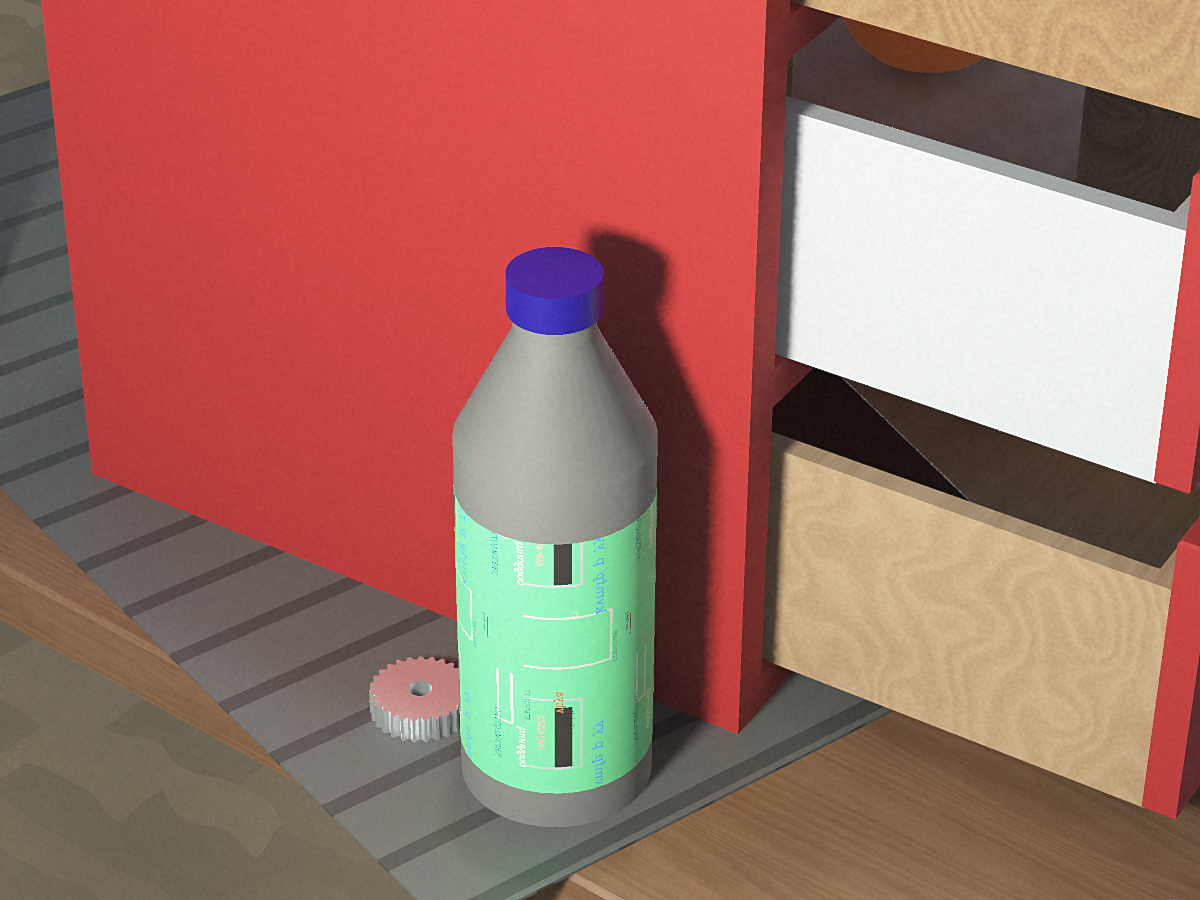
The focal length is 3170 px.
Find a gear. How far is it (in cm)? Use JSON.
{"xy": [416, 699], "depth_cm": 109.2}
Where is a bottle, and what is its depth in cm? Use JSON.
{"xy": [555, 558], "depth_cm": 98.9}
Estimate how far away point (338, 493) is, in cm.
114.4
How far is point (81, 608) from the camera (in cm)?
115.1
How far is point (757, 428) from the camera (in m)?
1.02
